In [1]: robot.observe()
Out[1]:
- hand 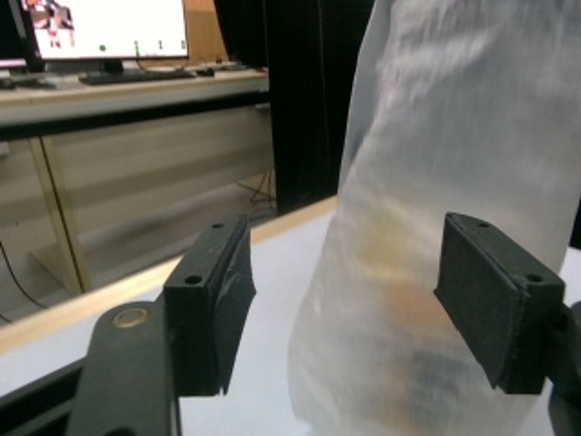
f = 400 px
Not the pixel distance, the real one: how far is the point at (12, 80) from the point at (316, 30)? approx. 1.08 metres
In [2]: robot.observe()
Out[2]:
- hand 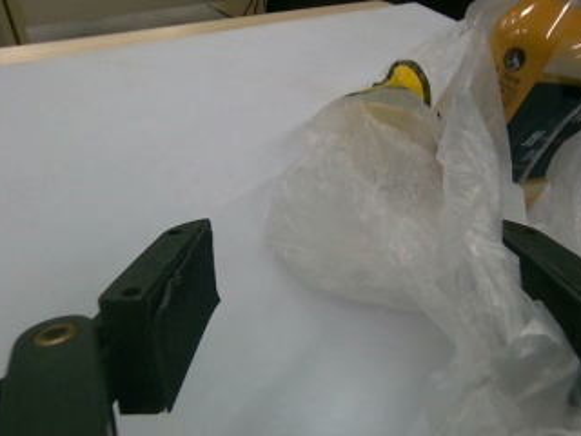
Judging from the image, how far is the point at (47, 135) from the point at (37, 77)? approx. 0.08 metres
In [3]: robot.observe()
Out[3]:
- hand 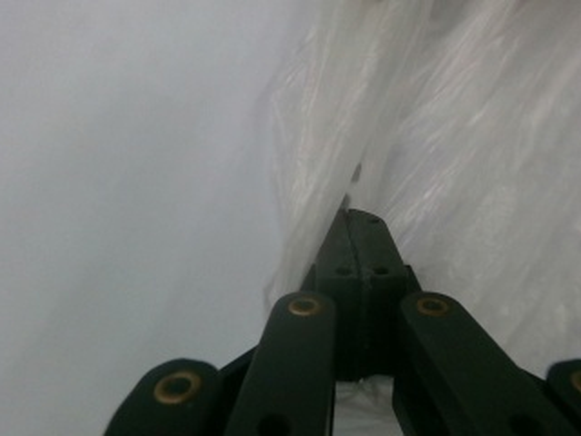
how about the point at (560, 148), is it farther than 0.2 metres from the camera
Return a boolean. false
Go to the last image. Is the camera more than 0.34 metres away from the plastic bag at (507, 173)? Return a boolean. false
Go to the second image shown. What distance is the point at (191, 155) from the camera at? approx. 0.27 metres
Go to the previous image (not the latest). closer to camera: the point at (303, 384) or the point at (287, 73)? the point at (303, 384)
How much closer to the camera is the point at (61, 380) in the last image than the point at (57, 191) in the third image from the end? 1.27 metres
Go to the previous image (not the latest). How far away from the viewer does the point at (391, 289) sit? approx. 0.21 metres
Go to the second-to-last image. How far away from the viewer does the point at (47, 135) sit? approx. 0.26 metres
